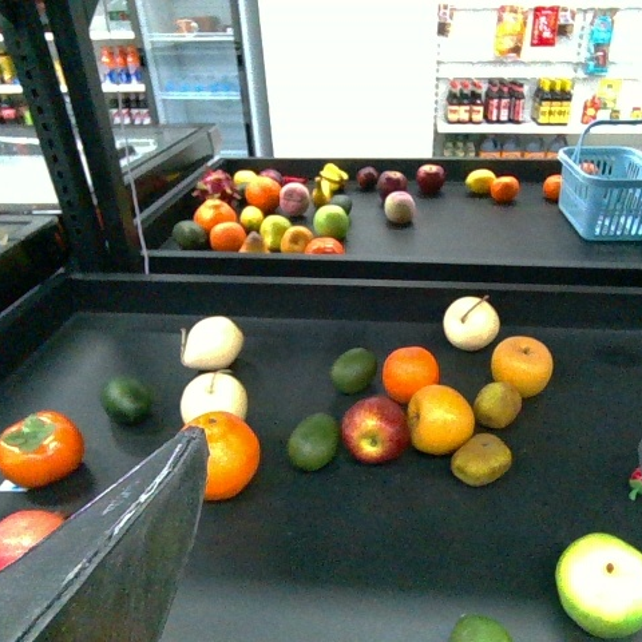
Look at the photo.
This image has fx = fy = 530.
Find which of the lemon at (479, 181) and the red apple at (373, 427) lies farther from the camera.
lemon

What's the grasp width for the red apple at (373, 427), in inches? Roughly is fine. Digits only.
3

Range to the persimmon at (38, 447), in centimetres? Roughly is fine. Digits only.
59

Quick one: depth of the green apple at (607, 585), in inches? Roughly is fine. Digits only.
18

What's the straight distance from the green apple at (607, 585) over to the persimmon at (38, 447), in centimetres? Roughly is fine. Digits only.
61

